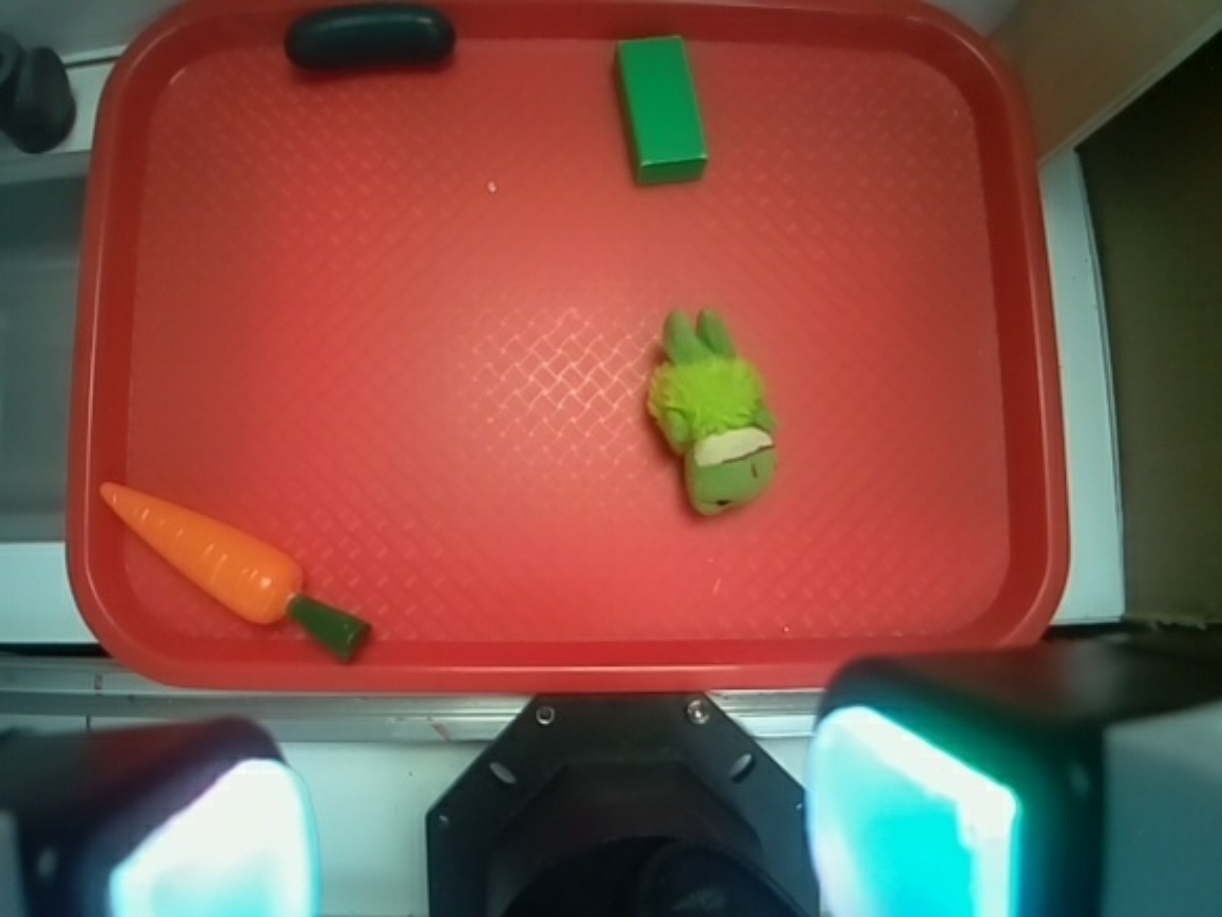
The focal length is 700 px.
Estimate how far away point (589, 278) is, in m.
0.289
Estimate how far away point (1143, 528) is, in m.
0.282
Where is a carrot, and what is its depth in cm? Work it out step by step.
Pixel: (232, 566)
Opposite edges: (212, 595), (249, 534)
Apparent size = √((249 - 212)² + (595 - 534)²) = 71 px
Real size ≈ 2.6 cm
Distance from the camera = focal length · real size / apparent size = 700 · 2.6 / 71 = 25.6 cm
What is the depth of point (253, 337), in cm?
28.3
